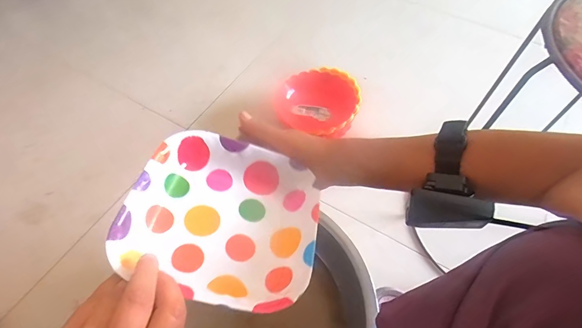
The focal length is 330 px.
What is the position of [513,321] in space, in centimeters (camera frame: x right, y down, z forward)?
(15.8, 11.2, 23.8)

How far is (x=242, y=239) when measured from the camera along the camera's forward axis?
32.9 centimetres

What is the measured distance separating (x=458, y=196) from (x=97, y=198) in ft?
2.163

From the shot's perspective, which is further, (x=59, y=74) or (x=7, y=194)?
(x=59, y=74)

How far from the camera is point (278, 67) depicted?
141.0 centimetres

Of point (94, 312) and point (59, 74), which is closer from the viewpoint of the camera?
point (94, 312)

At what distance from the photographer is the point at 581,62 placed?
1.165 ft

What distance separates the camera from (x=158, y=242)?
0.997 ft

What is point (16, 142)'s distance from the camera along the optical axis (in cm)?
84.4

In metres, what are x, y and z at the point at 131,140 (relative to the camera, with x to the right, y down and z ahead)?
(-0.367, -0.054, 0.768)

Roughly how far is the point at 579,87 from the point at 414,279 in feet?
1.482

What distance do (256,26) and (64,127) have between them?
77.9cm

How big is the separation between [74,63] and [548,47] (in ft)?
3.772

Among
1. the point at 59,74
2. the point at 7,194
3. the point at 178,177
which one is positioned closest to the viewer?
the point at 178,177

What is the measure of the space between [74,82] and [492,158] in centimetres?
106.5

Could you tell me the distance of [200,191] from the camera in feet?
1.161

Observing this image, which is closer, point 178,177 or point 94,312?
point 94,312

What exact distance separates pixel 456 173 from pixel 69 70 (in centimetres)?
110.1

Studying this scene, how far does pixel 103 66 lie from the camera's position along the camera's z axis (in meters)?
1.007

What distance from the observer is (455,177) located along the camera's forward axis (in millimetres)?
307

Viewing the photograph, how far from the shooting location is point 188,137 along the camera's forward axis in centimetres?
36.3

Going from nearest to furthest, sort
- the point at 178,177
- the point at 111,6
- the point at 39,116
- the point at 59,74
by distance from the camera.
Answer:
the point at 178,177
the point at 39,116
the point at 59,74
the point at 111,6

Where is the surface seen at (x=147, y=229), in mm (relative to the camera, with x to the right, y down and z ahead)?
(-131, 60, 305)
